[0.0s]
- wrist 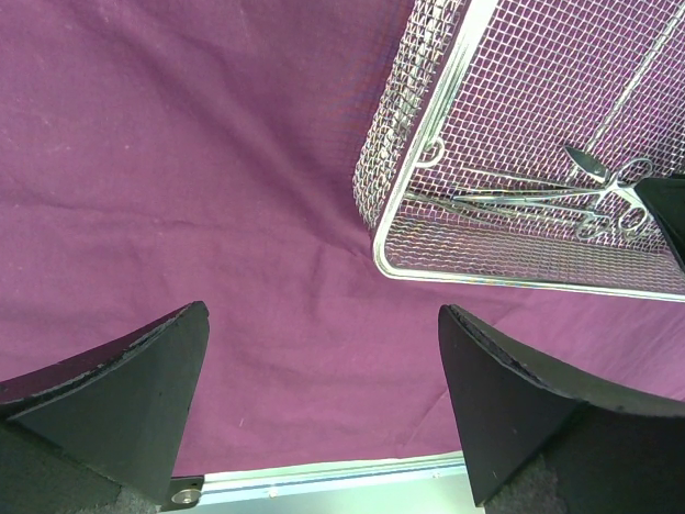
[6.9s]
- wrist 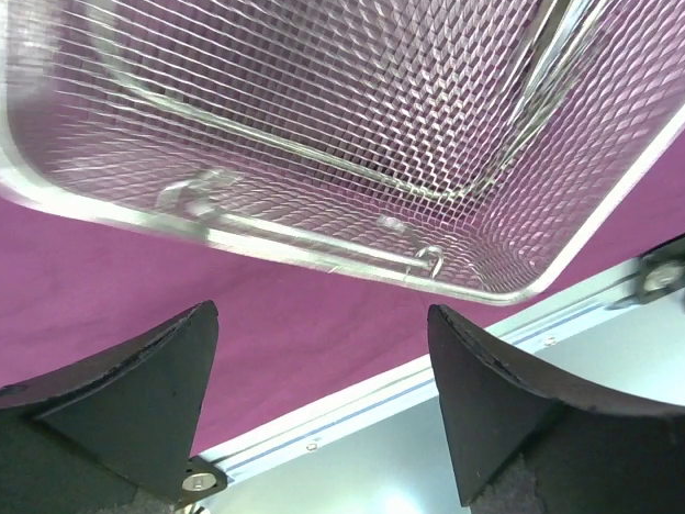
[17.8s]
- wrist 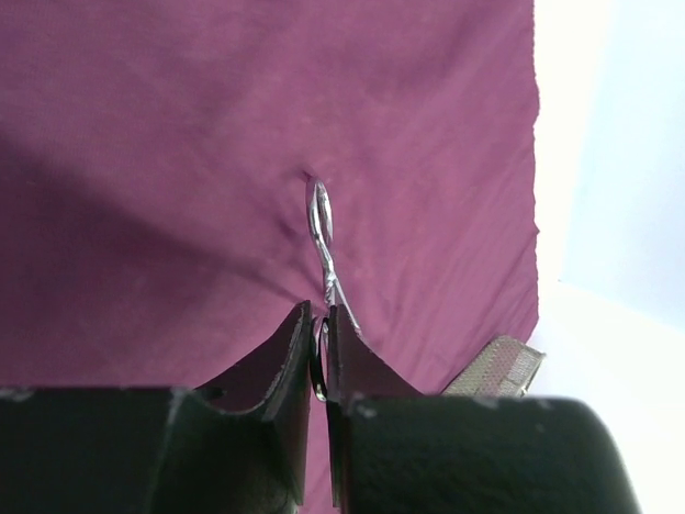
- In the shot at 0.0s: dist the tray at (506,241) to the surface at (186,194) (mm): 226
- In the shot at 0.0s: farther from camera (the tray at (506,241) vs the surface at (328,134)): tray at (506,241)
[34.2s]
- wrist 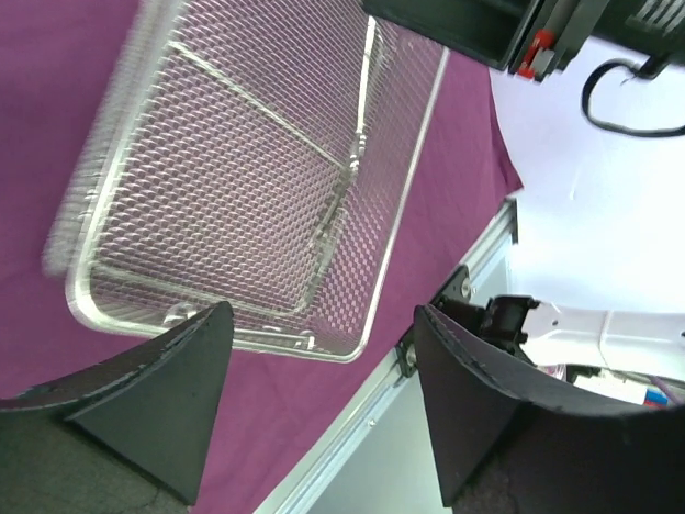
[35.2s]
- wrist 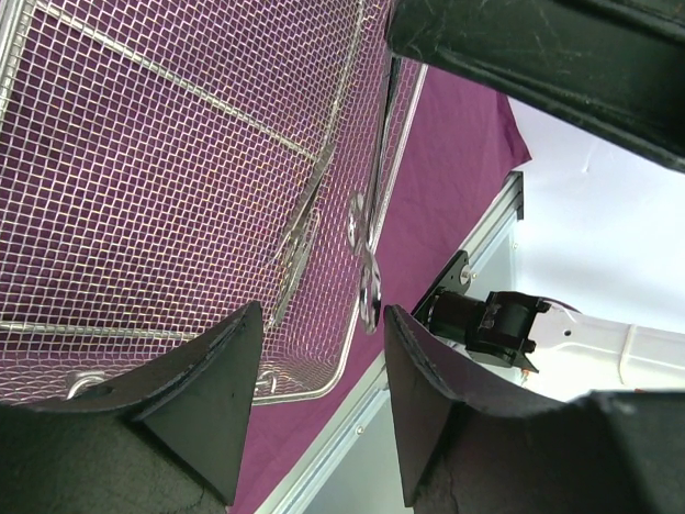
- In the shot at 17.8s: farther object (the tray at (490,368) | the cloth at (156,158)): tray
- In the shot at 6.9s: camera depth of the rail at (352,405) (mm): 383
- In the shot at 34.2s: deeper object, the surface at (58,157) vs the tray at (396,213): tray at (396,213)
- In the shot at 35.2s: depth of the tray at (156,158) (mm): 256
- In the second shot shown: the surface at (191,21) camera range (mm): 177
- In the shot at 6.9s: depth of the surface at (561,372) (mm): 87
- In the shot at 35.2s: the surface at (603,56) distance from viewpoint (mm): 99
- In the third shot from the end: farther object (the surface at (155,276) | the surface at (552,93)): surface at (552,93)
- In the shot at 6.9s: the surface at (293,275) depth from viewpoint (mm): 272
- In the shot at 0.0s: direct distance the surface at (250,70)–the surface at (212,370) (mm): 234
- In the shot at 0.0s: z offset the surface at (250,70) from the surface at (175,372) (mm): 100
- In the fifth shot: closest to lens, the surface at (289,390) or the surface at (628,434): surface at (628,434)
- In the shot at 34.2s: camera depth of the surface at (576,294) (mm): 821
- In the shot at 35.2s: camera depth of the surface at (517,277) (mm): 829
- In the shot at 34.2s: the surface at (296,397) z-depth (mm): 424
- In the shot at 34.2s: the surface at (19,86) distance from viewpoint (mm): 224
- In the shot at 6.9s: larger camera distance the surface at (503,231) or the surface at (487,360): surface at (503,231)
